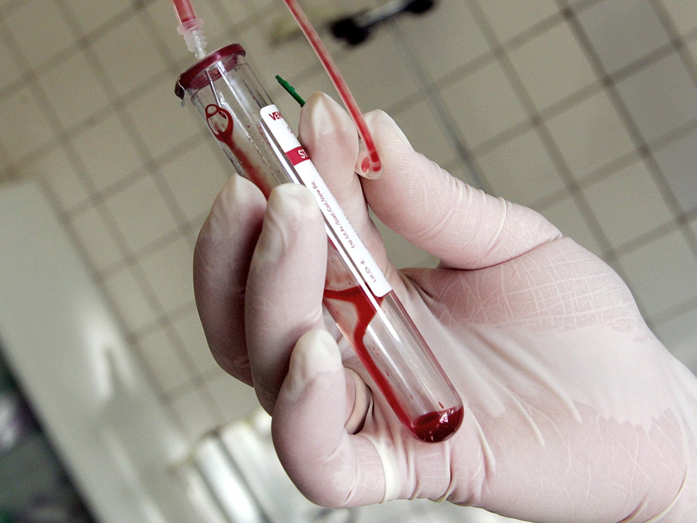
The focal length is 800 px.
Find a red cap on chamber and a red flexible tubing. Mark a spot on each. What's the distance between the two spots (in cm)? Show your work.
Red cap on chamber: pixel (206, 68), depth ≈ 17.8 cm
Red flexible tubing: pixel (293, 6), depth ≈ 18.4 cm
Offset in the image plane ≈ 2.4 cm
Depth offset = 18.4 - 17.8 = 0.6 cm
Total distance = sqrt(offset in the image plane^2 + depth offset^2) = sqrt(2.4^2 + 0.6^2) = 2.5 cm
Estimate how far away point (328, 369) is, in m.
0.176
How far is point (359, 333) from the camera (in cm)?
18.9
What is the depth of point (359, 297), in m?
0.189
